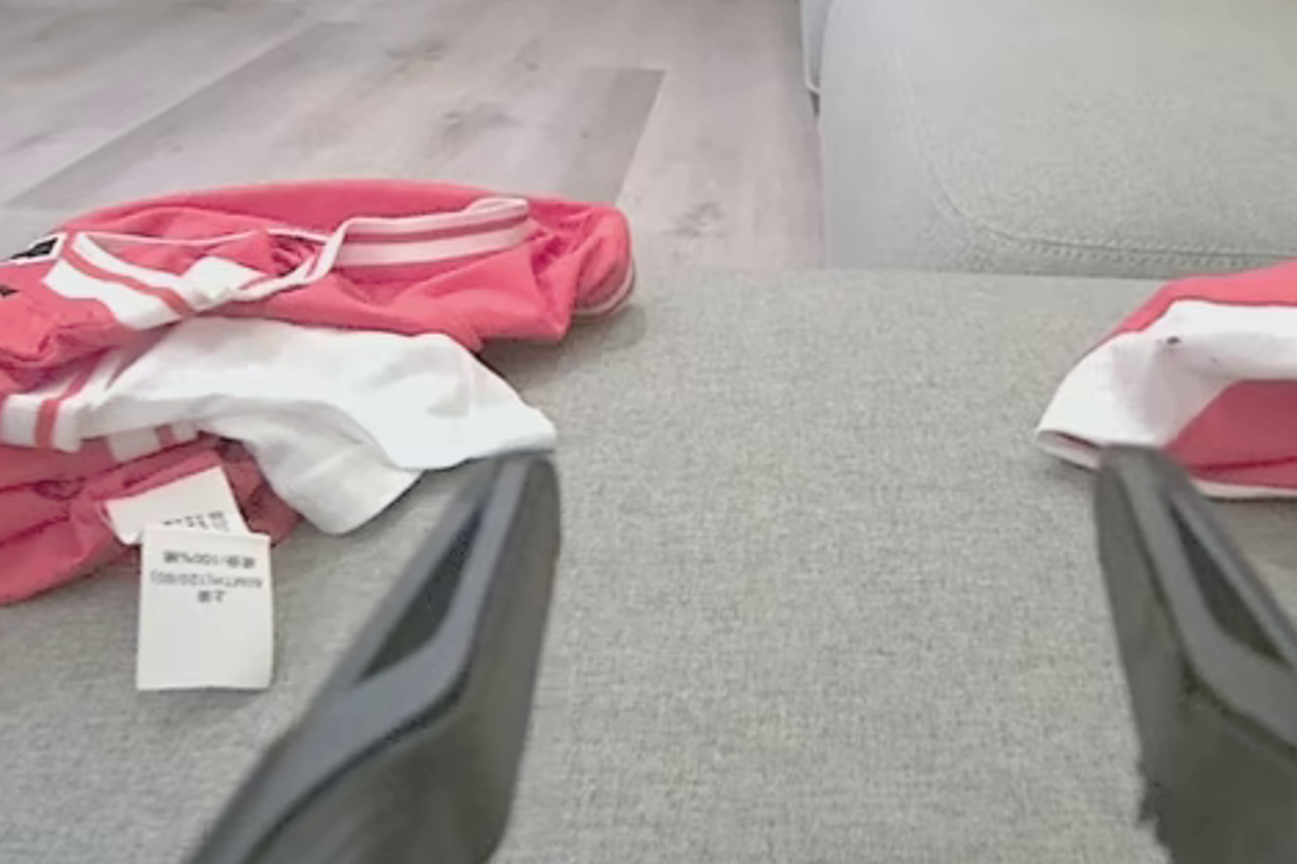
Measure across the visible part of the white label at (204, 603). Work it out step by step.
Real span ≈ 3.1 cm
Edges: (204, 531), (204, 685)
Span in pixels = 685 - 531 = 154 px
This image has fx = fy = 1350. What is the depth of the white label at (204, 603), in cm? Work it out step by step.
Depth = focal length × real span / span in pixels = 1350 × 3.1 / 154 = 27.2 cm
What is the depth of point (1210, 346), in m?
0.320
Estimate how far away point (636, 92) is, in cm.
229.0
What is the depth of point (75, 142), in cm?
189.0
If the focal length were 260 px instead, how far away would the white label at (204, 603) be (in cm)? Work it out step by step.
Depth = focal length × real span / span in pixels = 260 × 3.1 / 154 = 5.2 cm
